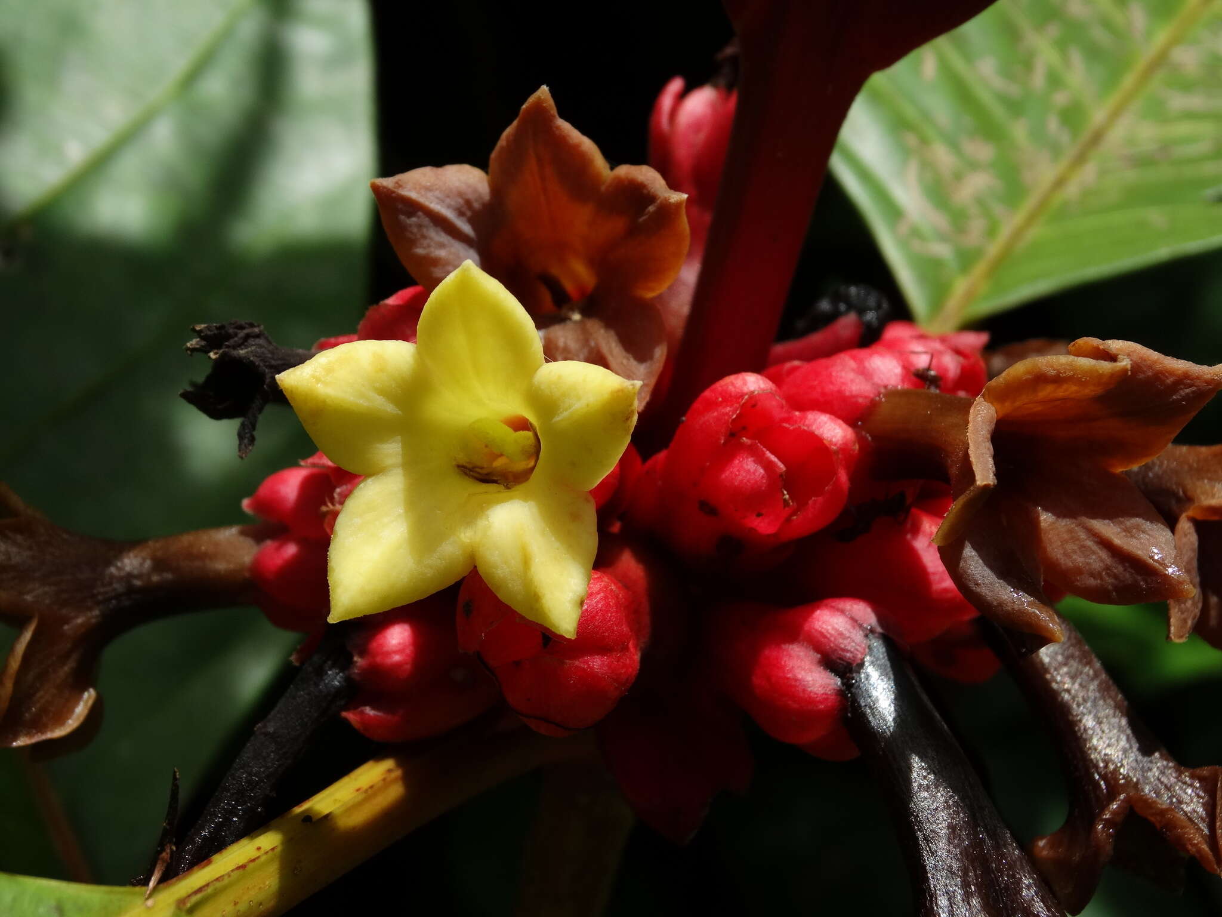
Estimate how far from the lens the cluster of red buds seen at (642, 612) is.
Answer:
around 13 centimeters
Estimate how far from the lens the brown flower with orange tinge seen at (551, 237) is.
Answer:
around 14 centimeters
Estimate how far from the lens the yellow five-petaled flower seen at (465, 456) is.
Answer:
around 13 centimeters
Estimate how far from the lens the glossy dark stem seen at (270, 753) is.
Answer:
around 13 centimeters
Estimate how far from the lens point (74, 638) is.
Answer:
around 14 centimeters
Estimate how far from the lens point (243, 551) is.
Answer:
around 15 centimeters
